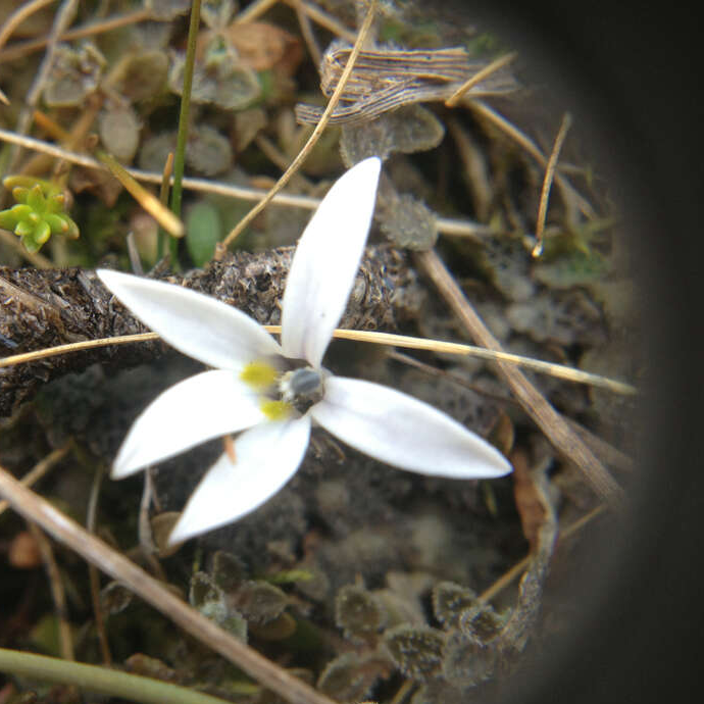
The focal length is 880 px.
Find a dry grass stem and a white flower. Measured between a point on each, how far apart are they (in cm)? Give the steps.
Dry grass stem: at (347, 336), depth ~ 3.1 cm
White flower: at (284, 379), depth ~ 2.9 cm
Offset in the image plane ~ 0.3 cm
Depth offset = 3.1 - 2.9 = 0.2 cm
Straight-line distance = sqrt(offset in the image plane**2 + depth offset**2) = sqrt(0.3**2 + 0.2**2) = 0.4 cm
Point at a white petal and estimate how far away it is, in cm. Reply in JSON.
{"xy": [328, 263], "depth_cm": 2.7}
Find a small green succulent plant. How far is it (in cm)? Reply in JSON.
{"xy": [36, 212], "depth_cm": 3.2}
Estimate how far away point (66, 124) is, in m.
0.038
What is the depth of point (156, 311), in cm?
2.6
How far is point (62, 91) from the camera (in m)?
0.036
